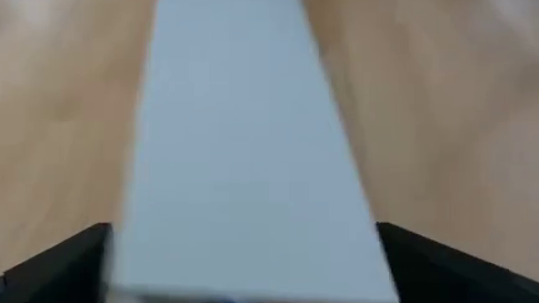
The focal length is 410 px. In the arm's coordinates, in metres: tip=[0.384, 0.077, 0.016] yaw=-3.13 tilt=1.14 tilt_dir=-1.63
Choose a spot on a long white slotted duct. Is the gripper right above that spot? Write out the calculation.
Long white slotted duct: at (240, 153)
Where the gripper would land: (249, 241)
Error right in the image ≈ -0.008 m
Error up in the image ≈ 0.005 m
Image right, in the arm's axes = (cos(yaw), sin(yaw)) = (cos(-3.13), sin(-3.13)) = (-1.000, -0.012)
Image up, in the arm's axes = (-sin(yaw), cos(yaw)) = (0.012, -1.000)
Move = error right × image right + error up × image up = -0.008 × (-1.000, -0.012) + 0.005 × (0.012, -1.000) = (0.008, -0.005) m
Goal = tip + move = (0.384, 0.077) + (0.008, -0.005) = (0.392, 0.072) m
Length of the move = √(0.008² + (-0.005)²) = 0.009 m
Lined up (within 0.02 m)? 0.009 < 0.02, so yes
